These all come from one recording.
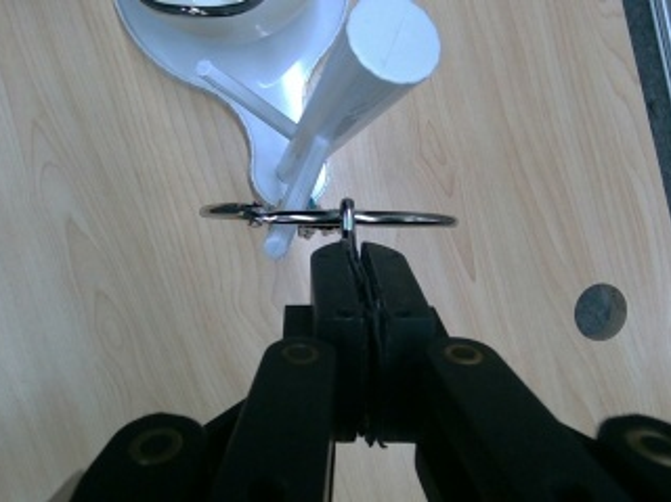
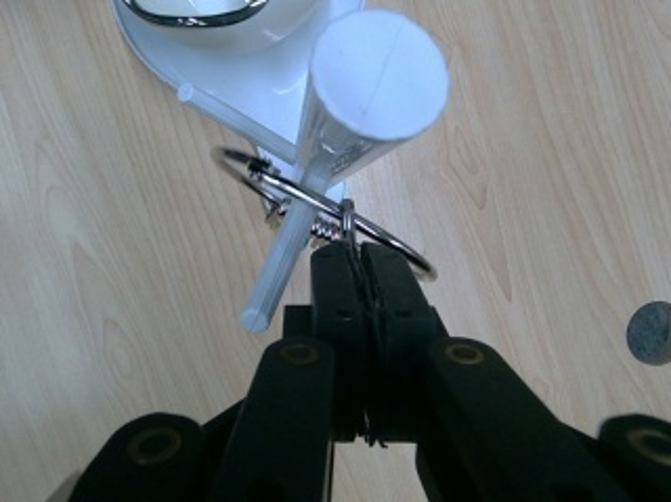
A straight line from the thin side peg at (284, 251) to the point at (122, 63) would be 10.9 inches long.
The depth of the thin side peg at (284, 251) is 3.6 inches.
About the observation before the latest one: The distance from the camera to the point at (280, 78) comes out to 13.1 inches.
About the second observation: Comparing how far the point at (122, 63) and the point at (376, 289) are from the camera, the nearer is the point at (376, 289).
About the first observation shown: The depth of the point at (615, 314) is 16.1 inches.
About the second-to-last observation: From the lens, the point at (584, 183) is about 15.4 inches away.
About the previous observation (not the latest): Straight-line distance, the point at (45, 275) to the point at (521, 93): 15.3 inches.
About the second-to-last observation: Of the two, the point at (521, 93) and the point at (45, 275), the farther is the point at (521, 93).
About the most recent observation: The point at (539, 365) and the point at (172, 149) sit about 12.2 inches from each other.
